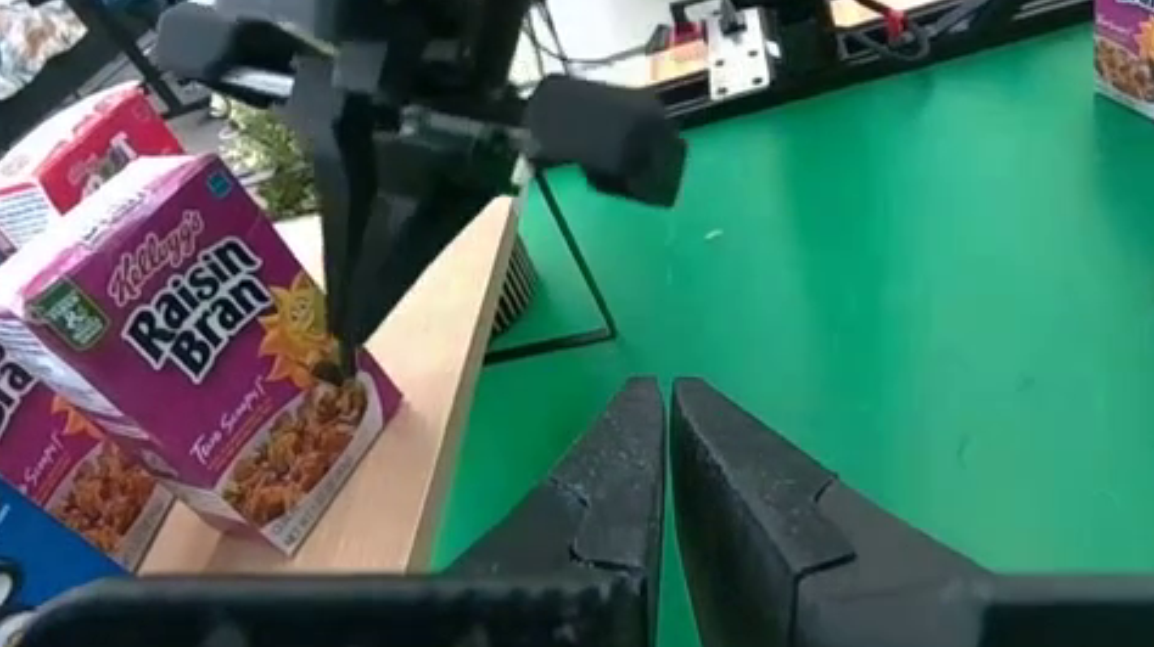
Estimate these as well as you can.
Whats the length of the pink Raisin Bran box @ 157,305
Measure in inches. 4.9 inches
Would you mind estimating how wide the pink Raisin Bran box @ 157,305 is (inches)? 3.0 inches
